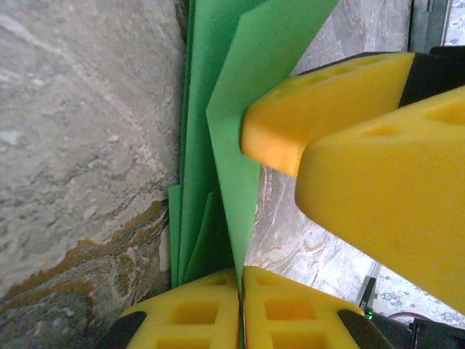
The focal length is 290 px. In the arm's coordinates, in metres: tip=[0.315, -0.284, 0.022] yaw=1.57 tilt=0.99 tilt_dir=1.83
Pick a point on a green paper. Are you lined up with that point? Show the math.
Green paper: at (275, 33)
Spot straight below the gripper: (218, 273)
Error right in the image ≈ 0.006 m
Error up in the image ≈ 0.075 m
Image right, in the arm's axes = (cos(yaw), sin(yaw)) = (cos(1.57), sin(1.57)) = (0.001, 1.000)
Image up, in the arm's axes = (-sin(yaw), cos(yaw)) = (-1.000, 0.001)
Move = error right × image right + error up × image up = 0.006 × (0.001, 1.000) + 0.075 × (-1.000, 0.001) = (-0.075, 0.006) m
Goal = tip + move = (0.315, -0.284) + (-0.075, 0.006) = (0.240, -0.278) m
Length of the move = √((-0.075)² + 0.006²) = 0.075 m
Lined up (within 0.02 m)? 0.075 ≥ 0.02, so no
